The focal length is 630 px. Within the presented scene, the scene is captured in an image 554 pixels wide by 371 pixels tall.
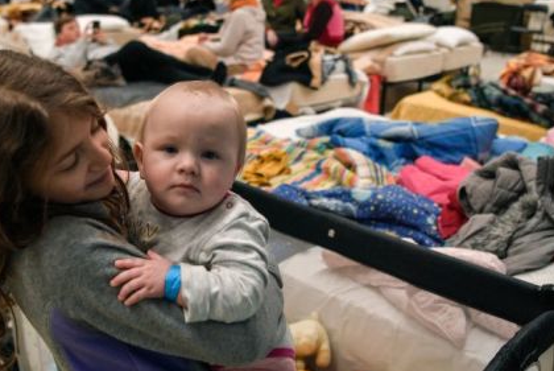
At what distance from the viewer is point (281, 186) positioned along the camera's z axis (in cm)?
258

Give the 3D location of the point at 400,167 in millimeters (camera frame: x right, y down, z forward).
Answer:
(586, -89, 3089)

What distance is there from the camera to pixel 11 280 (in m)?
0.91

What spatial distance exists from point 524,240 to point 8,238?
72.7 inches

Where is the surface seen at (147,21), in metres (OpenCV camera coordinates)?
(-1.55, -1.95, 7.42)

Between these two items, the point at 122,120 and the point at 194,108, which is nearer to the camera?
the point at 194,108

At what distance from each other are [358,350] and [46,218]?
1.27 meters

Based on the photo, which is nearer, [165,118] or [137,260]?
[137,260]

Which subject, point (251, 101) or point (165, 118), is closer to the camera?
point (165, 118)

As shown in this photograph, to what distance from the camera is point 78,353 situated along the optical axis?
88cm

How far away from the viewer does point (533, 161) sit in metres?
2.55

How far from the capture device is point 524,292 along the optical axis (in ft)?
4.99

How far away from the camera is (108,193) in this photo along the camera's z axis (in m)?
0.93

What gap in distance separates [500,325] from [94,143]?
45.1 inches

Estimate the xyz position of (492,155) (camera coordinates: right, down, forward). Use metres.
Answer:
(1.10, -0.16, 3.35)

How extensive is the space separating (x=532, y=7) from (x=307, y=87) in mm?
6353

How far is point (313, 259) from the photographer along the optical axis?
1.96 metres

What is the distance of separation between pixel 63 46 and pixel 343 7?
6.41m

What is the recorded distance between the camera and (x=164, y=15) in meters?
8.26

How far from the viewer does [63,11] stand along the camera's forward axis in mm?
7413

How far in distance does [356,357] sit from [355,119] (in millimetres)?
1754

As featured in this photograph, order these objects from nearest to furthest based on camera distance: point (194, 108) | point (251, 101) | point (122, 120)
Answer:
point (194, 108)
point (122, 120)
point (251, 101)

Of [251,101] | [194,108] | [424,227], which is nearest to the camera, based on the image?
[194,108]
